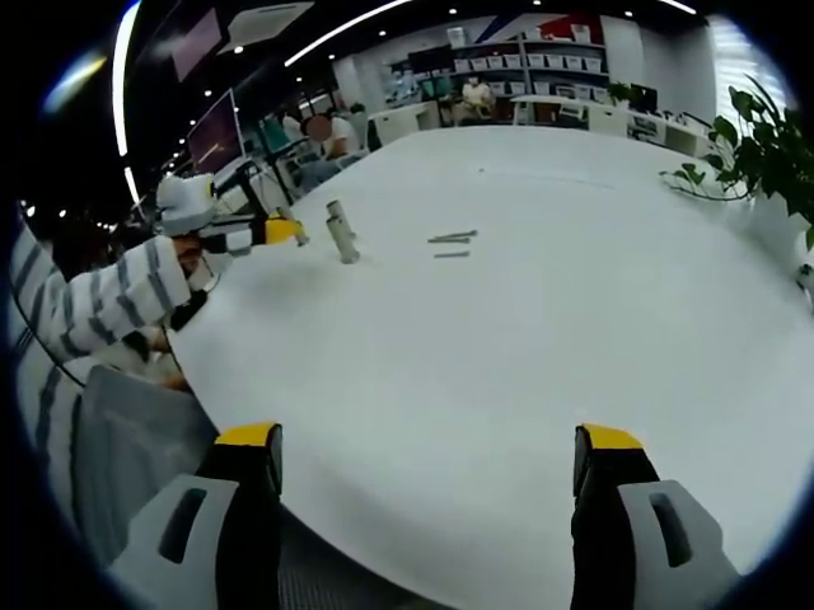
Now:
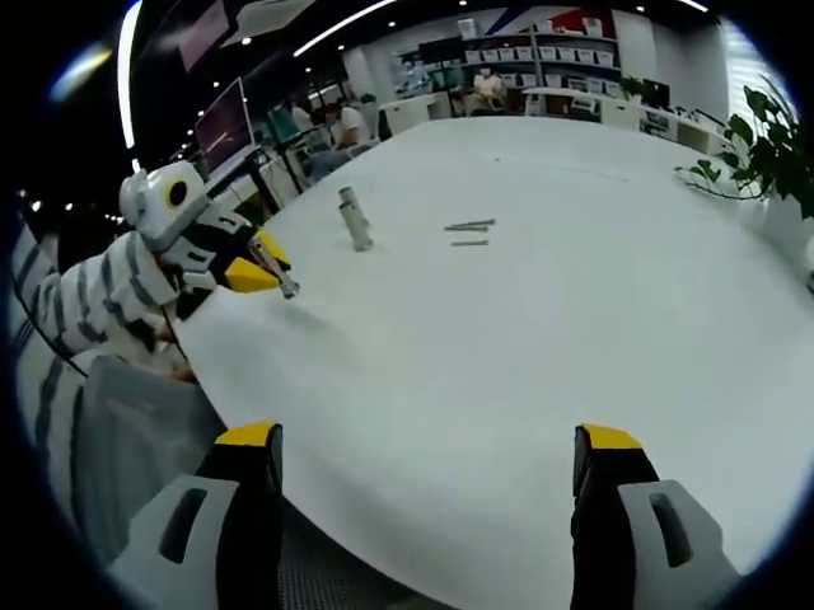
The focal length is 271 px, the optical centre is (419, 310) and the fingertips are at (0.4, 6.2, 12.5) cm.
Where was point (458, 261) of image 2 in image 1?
[444, 271]
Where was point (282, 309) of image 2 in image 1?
[274, 320]
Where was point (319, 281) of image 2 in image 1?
[309, 293]
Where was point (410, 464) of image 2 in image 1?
[401, 468]
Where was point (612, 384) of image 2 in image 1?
[602, 387]
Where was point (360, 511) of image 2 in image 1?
[355, 515]
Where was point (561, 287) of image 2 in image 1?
[543, 295]
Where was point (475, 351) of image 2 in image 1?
[459, 358]
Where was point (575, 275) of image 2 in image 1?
[557, 282]
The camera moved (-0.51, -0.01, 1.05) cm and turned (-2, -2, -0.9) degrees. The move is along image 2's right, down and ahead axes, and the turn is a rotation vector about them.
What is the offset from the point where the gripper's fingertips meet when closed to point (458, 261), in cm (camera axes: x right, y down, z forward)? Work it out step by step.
Same point in image 1: (444, 271)
Lens distortion: small
Corrected for the turn = (444, 271) rotated by (2, 2, 0.9) degrees = (454, 262)
Parallax in x = 454 − 458 = -4 px, too small to triangulate
Depth by eye ≈ 27.3 cm
Right of the camera ≈ 4.0 cm
Down from the camera ≈ -5.1 cm
From the fingertips = (right, down, depth) − fingertips = (4.0, -5.1, 27.3) − (0.4, 6.2, 12.5) = (3.6, -11.3, 14.8) cm
Is that point where the fingertips would close? no
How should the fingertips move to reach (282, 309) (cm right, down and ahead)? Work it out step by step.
Same point in image 1: (274, 320)
Lens distortion: small
Corrected for the turn = (274, 320) rotated by (2, 2, 0.9) degrees = (286, 308)
Parallax in x = 286 − 282 = 4 px, too small to triangulate
Depth by eye ≈ 29.9 cm
Right of the camera ≈ -16.6 cm
Down from the camera ≈ -0.2 cm
From the fingertips = (right, down, depth) − fingertips = (-16.6, -0.2, 29.9) − (0.4, 6.2, 12.5) = (-17.0, -6.4, 17.4) cm
Is that point where the fingertips would close? no
